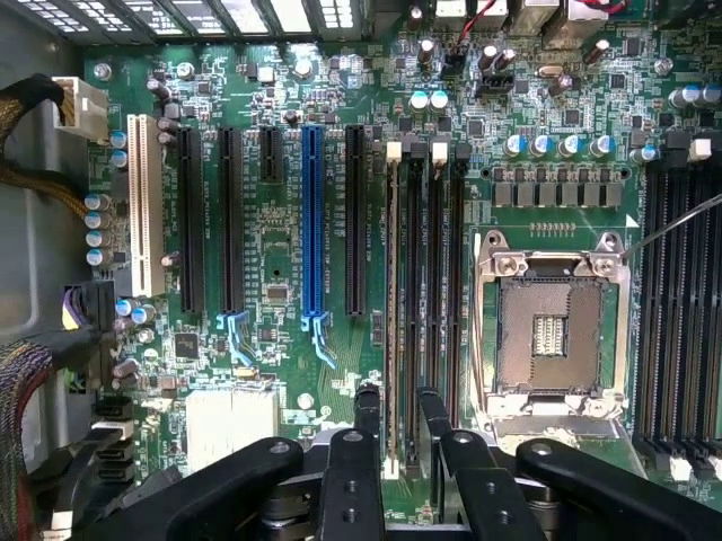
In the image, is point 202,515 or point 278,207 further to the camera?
point 278,207

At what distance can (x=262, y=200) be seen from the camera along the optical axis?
221 mm

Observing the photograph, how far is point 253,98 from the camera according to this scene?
217mm

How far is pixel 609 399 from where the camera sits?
0.218m

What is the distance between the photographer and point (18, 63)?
0.625 feet

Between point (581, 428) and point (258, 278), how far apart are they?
0.570 feet

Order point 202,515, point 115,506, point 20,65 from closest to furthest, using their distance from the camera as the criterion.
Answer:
1. point 202,515
2. point 20,65
3. point 115,506

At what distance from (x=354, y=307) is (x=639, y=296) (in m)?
0.140

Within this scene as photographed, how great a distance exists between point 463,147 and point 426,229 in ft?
0.138

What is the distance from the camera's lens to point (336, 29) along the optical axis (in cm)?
20.3

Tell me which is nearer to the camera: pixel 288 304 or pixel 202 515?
pixel 202 515

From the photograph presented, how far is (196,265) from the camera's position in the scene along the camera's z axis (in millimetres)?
220

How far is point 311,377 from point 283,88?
0.144m

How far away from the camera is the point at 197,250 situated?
0.220 meters

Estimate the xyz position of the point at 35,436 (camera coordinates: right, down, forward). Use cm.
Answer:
(-15.2, 7.5, 20.5)

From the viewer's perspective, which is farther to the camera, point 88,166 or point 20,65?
point 88,166

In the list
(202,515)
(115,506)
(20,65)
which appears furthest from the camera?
(115,506)

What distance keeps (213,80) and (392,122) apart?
0.090 m

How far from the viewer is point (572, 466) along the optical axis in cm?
9.2

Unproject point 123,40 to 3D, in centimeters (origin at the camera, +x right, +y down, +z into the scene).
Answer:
(-11.5, -11.4, 21.3)

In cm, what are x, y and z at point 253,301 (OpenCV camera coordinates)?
(-5.4, 1.3, 22.5)

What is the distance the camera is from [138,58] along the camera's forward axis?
8.56 inches

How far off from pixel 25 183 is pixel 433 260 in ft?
0.603
